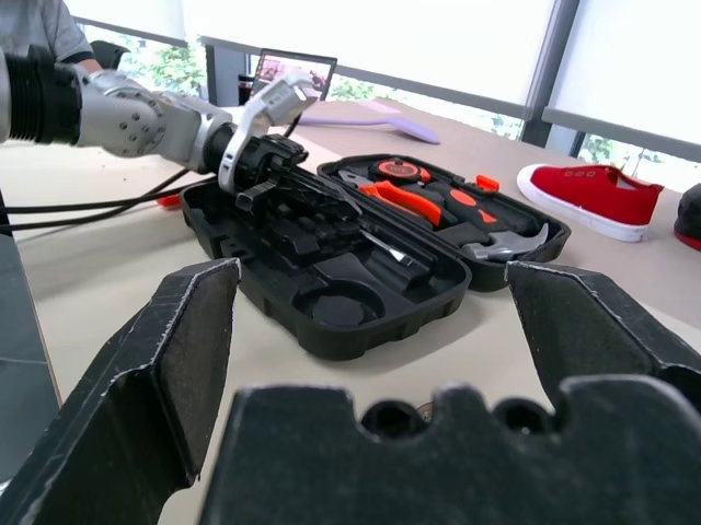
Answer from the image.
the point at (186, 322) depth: 6.7 centimeters
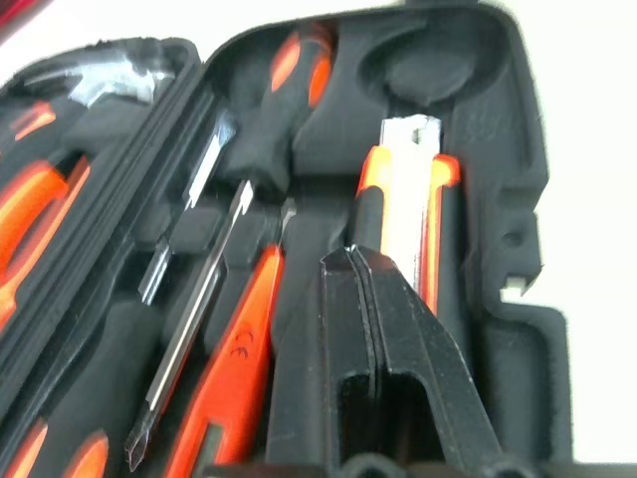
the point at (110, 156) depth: 16.7 centimeters
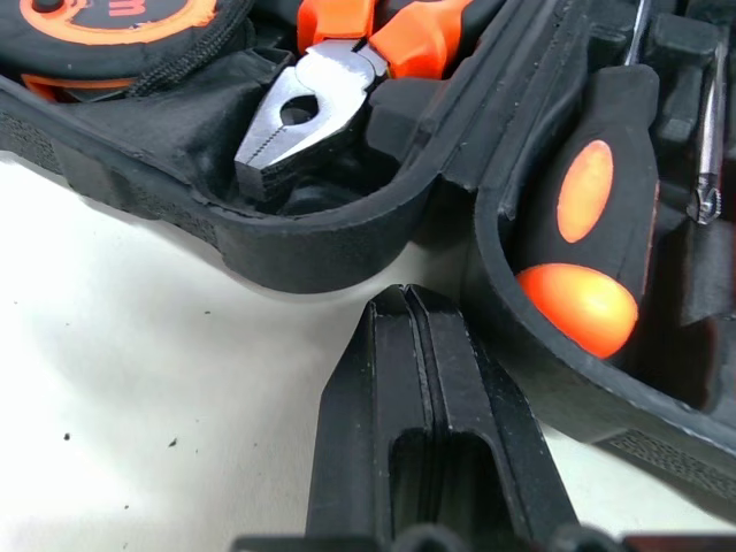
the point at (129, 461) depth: 8.4 centimeters
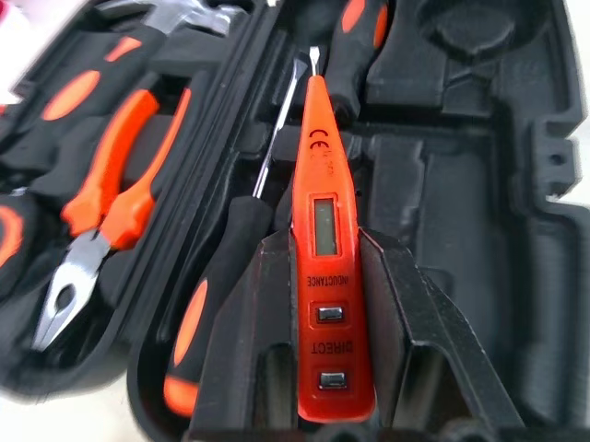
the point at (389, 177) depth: 14.4 centimeters
